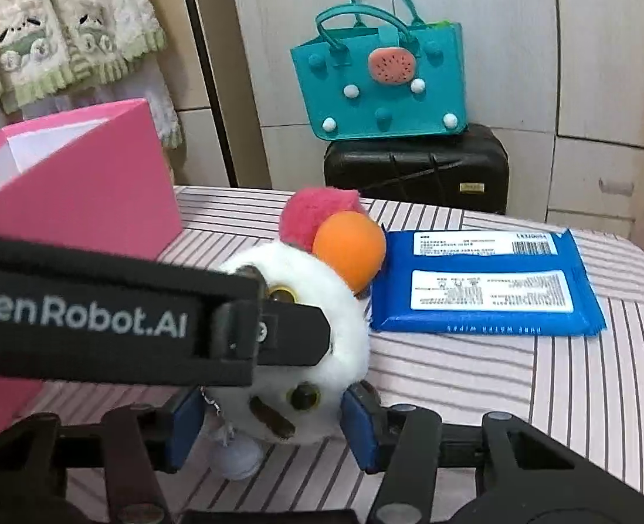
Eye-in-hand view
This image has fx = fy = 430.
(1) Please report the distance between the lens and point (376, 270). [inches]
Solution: Depth: 9.5 in.
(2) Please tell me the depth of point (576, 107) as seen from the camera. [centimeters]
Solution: Roughly 81.2 cm from the viewpoint.
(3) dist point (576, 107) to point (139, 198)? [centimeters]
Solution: Straight line: 92.6 cm.
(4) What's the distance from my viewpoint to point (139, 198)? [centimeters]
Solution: Estimated at 28.7 cm.
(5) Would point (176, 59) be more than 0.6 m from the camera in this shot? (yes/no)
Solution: Yes.
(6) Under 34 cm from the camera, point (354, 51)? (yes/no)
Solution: No.
